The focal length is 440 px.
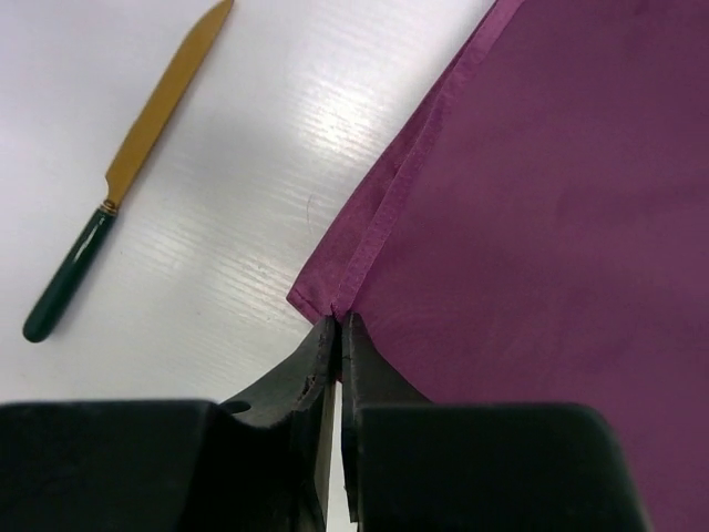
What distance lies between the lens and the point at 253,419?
65 millimetres

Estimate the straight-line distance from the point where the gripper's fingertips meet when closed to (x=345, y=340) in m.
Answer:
0.030

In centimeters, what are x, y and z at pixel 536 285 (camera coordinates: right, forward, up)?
(8.4, 20.3, -0.8)

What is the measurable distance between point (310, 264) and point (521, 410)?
7.19 inches

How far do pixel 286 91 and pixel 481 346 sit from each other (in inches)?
5.92

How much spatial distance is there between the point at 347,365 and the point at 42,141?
0.208m

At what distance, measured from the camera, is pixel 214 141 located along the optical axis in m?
0.208

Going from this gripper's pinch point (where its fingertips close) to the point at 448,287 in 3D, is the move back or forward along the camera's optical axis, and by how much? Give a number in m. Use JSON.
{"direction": "forward", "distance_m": 0.055}

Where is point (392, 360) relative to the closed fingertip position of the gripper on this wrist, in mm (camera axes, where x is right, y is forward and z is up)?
(22, 60, -25)

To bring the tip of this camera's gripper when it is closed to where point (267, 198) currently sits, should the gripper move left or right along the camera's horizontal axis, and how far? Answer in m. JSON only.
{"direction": "left", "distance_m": 0.038}

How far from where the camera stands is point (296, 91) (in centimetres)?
20.1

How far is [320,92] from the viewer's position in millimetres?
201

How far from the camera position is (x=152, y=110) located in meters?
0.205

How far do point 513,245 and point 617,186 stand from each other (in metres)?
0.052

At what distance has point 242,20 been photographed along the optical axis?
197 mm

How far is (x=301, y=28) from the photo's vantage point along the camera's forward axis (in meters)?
0.196

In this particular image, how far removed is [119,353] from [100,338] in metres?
0.012

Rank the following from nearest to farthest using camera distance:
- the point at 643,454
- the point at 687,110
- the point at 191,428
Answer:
1. the point at 191,428
2. the point at 687,110
3. the point at 643,454

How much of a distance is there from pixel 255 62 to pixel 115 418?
0.655ft

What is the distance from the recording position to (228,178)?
21.0cm

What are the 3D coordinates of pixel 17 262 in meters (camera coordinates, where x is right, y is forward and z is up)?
(-0.176, 0.224, 0.004)

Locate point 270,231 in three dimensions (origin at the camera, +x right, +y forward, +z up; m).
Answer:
(-0.042, 0.213, 0.019)

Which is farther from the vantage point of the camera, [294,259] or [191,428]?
[294,259]

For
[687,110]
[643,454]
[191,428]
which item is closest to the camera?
[191,428]

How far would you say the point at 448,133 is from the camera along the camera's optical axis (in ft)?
0.639

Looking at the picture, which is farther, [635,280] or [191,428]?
[635,280]
